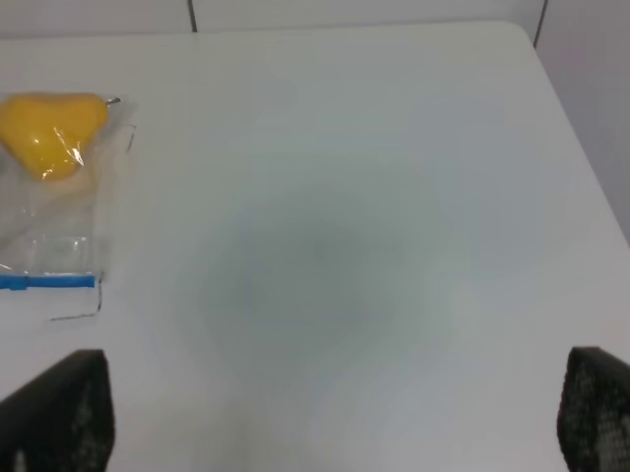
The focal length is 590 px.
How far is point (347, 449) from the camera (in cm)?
37.8
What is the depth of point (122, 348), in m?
0.438
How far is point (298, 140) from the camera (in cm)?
58.2
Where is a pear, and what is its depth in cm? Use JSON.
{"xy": [50, 127], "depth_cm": 51.1}
